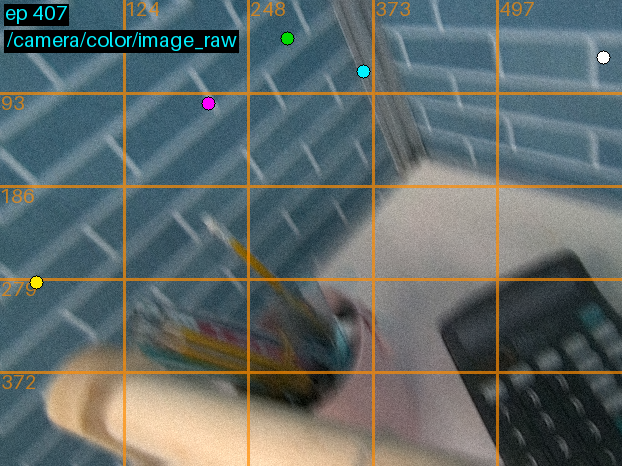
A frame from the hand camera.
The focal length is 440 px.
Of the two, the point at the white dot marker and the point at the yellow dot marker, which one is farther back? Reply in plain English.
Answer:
The point at the yellow dot marker is further.
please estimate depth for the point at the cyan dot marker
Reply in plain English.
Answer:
I'd say 20.5 in.
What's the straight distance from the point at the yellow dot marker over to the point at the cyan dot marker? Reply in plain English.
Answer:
I'd say 14.9 in.
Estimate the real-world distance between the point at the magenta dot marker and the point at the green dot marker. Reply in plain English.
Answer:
Around 4.0 in, point to point.
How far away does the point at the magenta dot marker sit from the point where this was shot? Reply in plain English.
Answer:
Roughly 17.4 in.
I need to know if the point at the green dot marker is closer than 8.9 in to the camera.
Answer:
no
